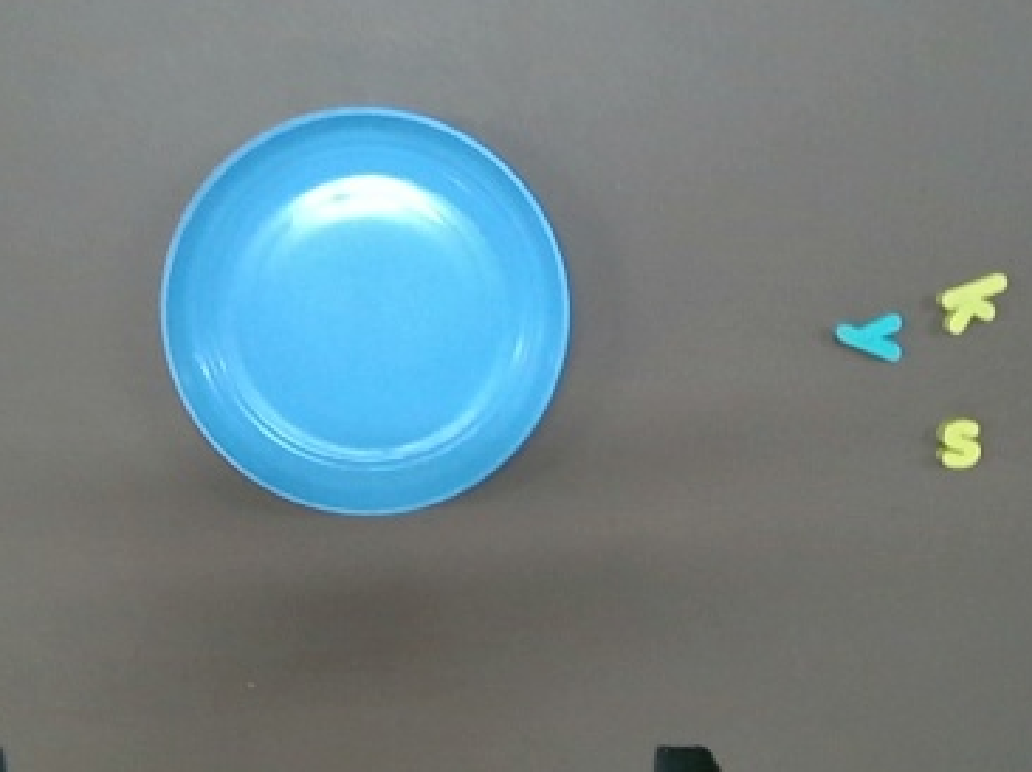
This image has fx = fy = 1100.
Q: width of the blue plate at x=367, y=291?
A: Approximately 0.196 m.
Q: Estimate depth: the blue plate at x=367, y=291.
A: Approximately 0.544 m.
